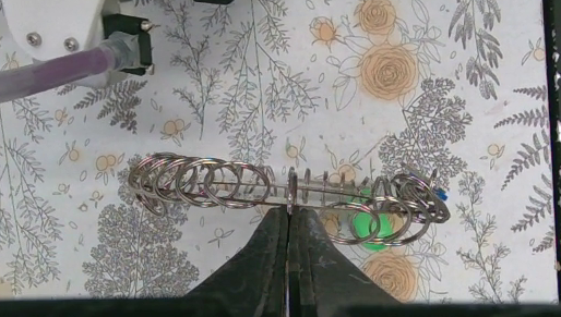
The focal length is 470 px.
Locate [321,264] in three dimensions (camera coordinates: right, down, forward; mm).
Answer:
(8, 21, 95)

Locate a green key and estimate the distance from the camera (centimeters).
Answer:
(366,221), 32.4 centimeters

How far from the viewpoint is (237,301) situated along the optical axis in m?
0.076

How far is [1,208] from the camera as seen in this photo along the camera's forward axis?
1.228ft

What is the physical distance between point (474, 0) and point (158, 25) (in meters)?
0.231

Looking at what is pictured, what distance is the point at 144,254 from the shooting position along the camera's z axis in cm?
35.4

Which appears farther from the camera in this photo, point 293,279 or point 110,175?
point 110,175

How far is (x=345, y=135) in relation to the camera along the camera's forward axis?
334 millimetres

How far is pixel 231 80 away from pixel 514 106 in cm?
20.1

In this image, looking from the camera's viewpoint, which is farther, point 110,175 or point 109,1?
point 110,175

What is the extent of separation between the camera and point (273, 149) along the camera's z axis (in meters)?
0.341

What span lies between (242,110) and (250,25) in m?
0.063

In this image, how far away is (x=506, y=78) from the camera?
31.7cm

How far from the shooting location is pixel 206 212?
34.8 centimetres

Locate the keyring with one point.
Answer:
(293,191)

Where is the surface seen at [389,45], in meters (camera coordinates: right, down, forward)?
(0.078, -0.081, 0.331)

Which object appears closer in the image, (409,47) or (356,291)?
(356,291)

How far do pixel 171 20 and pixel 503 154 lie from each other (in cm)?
26.0

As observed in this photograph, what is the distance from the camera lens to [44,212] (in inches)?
14.51
